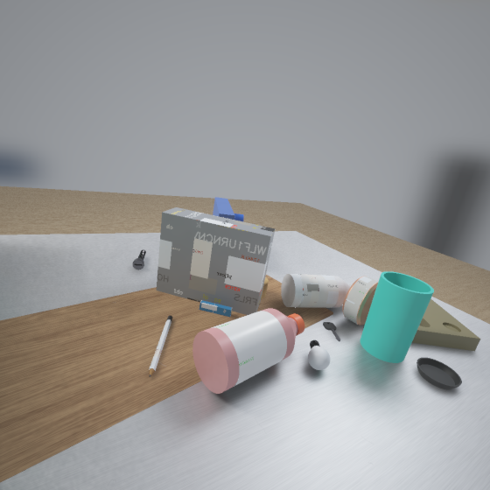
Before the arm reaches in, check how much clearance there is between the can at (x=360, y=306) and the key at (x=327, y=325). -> 1.1 inches
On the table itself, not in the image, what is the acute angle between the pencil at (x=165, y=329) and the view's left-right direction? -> 87°
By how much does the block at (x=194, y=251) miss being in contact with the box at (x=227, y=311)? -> 0.5 inches
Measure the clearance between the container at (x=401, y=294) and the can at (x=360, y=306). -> 0.5 inches
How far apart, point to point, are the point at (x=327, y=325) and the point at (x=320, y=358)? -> 5.1 inches
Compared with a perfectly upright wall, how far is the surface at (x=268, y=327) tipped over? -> 64°
